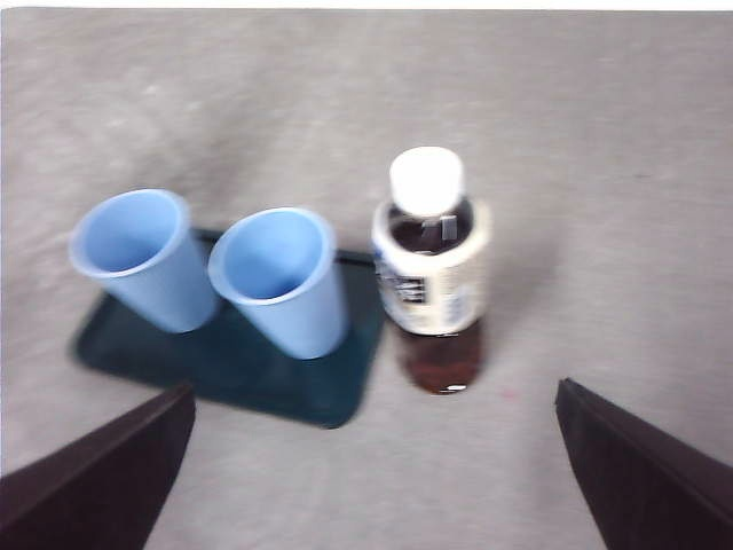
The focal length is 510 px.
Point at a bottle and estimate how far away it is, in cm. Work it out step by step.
Pixel: (431, 232)
Endpoints: (377, 270), (485, 270)
Span in the image = 485 - 377 = 108 px
Physical span ≈ 5.9 cm
Depth = focal length * physical span / span in the image = 510 * 5.9 / 108 = 27.9 cm
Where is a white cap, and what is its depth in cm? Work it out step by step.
Pixel: (426, 174)
Endpoints: (426, 147), (426, 217)
Span in the image = 217 - 147 = 70 px
Physical span ≈ 3.4 cm
Depth = focal length * physical span / span in the image = 510 * 3.4 / 70 = 24.8 cm
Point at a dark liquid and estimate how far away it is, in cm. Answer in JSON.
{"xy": [441, 363], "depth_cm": 35.2}
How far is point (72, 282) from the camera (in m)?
0.50
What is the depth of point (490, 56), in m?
0.62
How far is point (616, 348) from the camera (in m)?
0.40
